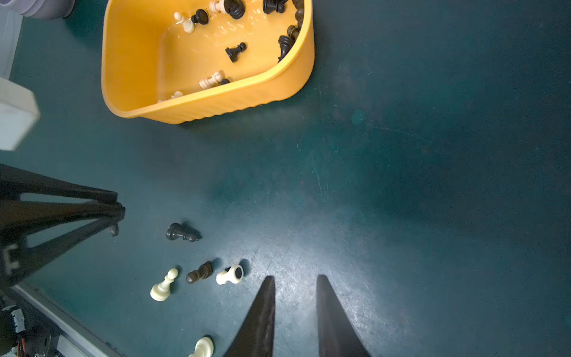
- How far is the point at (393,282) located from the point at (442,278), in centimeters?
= 3.9
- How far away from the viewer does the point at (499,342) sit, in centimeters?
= 15.6
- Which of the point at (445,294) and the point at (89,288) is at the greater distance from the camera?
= point at (89,288)
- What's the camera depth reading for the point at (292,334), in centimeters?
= 20.5
